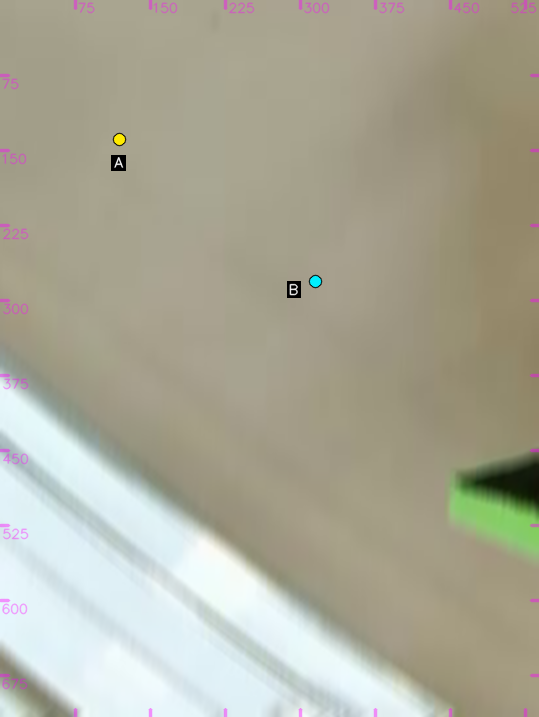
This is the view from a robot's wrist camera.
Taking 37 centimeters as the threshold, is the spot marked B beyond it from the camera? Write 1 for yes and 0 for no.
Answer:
0
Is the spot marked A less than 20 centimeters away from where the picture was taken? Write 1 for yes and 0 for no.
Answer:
0
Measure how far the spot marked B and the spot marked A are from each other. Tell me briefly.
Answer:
Roughly 7 centimeters.
